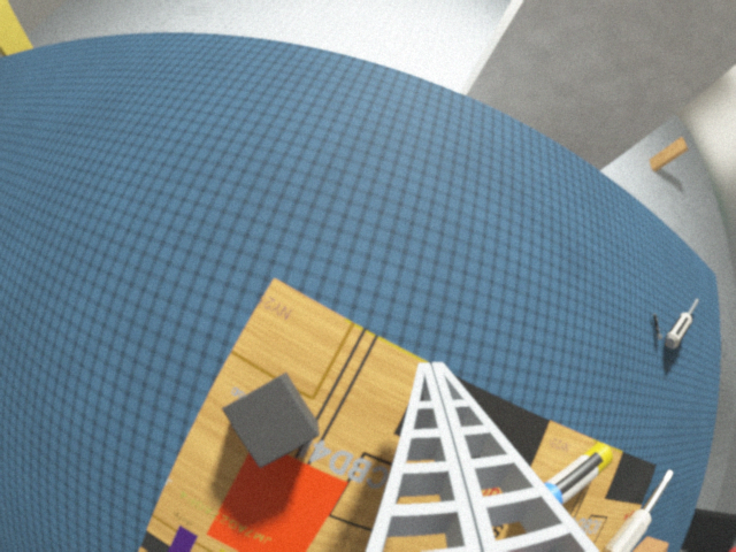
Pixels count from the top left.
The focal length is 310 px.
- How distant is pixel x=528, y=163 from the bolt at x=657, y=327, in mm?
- 176 millimetres.
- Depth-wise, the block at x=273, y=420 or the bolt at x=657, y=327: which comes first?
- The block.
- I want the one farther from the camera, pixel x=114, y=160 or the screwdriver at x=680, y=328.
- The screwdriver at x=680, y=328.
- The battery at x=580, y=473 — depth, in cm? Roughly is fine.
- 12 centimetres.
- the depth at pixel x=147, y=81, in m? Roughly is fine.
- 0.16 metres.
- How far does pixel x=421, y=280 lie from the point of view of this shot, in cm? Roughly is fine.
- 15 centimetres.
